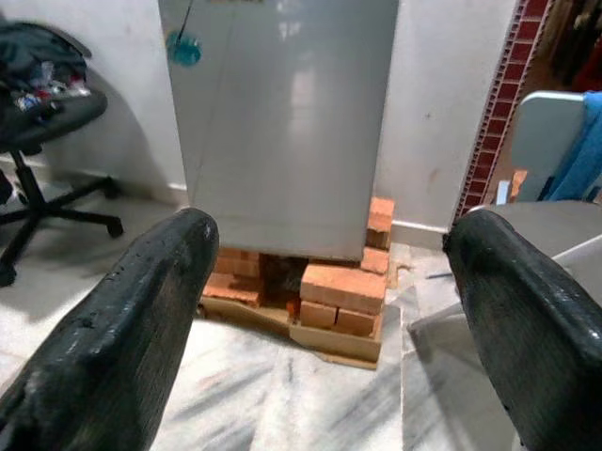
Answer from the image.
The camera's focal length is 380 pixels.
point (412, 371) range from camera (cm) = 95
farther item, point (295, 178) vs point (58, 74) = point (58, 74)
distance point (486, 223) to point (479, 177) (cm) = 120
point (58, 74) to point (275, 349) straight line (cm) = 108
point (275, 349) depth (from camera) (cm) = 101
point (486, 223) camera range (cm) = 9
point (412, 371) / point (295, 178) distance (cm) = 57
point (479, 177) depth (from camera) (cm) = 117
